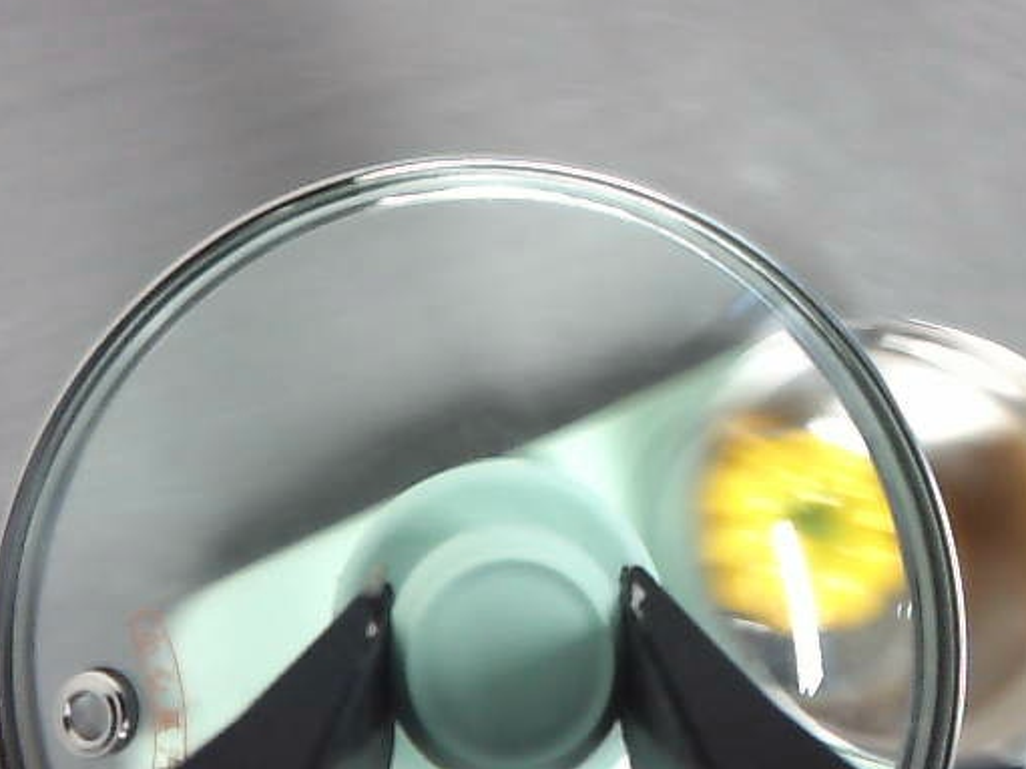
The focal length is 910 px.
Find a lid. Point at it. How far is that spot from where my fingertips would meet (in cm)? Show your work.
Where the fingertips would meet: at (514, 605), depth ≈ 12.3 cm
Lid: at (436, 376), depth ≈ 43.1 cm
Ahead = object depth − fingertip depth = 43.1 − 12.3 = 30.8 cm
Right of the fingertips ≈ -3.4 cm
Down from the fingertips ≈ -3.4 cm
Straight-line distance = √(ahead² + right² + down²) = √(30.8² + (-3.4)² + (-3.4)²) = 31.2 cm
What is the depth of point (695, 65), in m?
0.535
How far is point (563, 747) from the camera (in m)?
0.102
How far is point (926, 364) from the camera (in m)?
0.339
